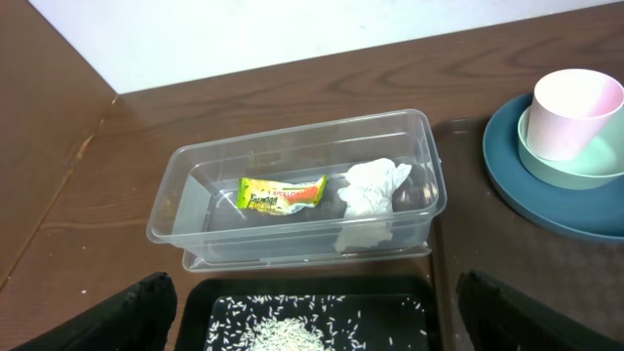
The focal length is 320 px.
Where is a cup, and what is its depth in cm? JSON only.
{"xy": [579, 94], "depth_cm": 33.6}
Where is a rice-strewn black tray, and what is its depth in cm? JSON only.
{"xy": [367, 300], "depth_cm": 34.7}
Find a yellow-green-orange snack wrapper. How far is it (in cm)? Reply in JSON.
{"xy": [276, 198], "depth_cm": 42.4}
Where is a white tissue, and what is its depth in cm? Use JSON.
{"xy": [375, 176], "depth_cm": 39.5}
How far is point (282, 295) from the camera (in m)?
0.37
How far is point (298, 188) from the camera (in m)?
0.42
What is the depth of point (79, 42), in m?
0.64
